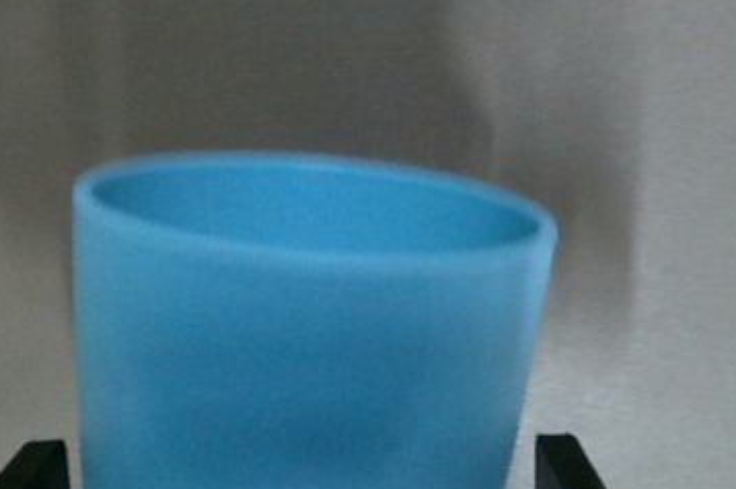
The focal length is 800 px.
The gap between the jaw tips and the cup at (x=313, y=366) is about 0.062 m.
